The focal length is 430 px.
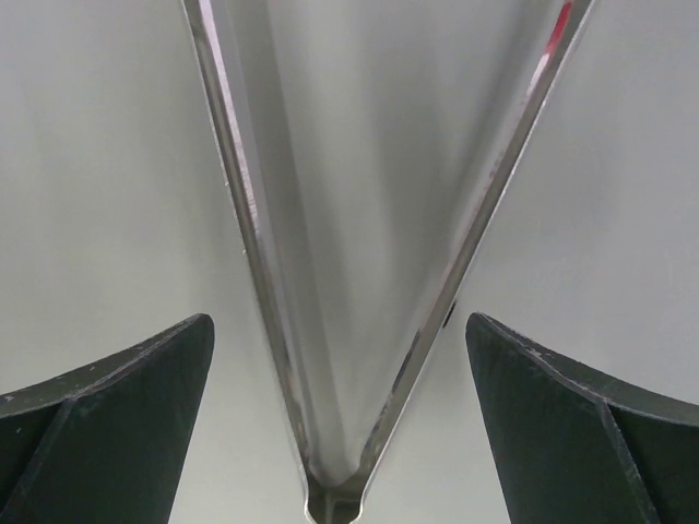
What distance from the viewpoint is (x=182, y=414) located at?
12.2 cm

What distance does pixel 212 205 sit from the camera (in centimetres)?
16.3

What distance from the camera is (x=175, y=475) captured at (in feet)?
0.384

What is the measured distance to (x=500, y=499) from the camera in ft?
0.622

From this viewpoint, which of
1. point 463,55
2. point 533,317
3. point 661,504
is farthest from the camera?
point 533,317

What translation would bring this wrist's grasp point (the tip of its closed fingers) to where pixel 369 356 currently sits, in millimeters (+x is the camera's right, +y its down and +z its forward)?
(12, 17, 26)

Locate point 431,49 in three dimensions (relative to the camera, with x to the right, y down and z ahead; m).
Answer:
(0.028, -0.074, 0.145)

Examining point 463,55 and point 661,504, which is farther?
point 463,55

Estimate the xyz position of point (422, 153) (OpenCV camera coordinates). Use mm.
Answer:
(26, -40, 154)

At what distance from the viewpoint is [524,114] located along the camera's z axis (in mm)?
149

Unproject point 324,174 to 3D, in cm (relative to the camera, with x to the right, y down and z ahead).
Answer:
(-0.9, -3.4, 15.7)

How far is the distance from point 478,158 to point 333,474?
0.483 feet

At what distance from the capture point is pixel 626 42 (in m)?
0.141

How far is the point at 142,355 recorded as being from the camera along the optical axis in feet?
0.332

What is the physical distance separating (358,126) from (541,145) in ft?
0.214

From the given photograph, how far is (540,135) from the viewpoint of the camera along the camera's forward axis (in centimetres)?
15.0

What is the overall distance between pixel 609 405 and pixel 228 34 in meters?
0.155

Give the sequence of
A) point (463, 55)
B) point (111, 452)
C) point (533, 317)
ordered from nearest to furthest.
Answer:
point (111, 452) < point (463, 55) < point (533, 317)

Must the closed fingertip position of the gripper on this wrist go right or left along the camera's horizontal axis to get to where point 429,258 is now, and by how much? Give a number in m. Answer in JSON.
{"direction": "right", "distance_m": 0.034}

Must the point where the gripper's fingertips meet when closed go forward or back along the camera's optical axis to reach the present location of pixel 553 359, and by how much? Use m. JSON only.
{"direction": "back", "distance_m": 0.047}

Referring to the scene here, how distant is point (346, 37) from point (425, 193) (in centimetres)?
6.0

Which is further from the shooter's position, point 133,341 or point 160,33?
point 133,341

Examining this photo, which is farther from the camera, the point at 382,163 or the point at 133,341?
the point at 133,341

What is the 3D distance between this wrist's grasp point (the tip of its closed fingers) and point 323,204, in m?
0.045

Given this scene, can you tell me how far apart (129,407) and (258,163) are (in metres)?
0.096

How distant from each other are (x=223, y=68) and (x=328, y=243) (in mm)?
73

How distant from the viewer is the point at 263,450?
18.9 cm
